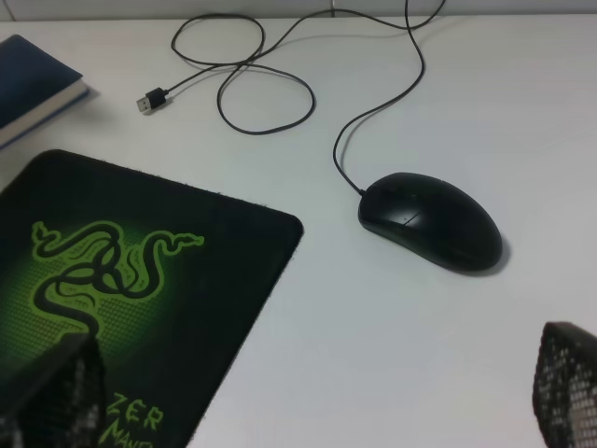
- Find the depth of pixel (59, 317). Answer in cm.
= 42.8
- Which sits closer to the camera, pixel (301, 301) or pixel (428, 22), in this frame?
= pixel (301, 301)
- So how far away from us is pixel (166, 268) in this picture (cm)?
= 44.7
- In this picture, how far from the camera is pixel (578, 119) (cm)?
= 51.0
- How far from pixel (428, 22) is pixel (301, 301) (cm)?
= 36.9
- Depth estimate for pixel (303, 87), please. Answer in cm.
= 57.4
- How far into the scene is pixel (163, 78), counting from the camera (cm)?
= 60.7
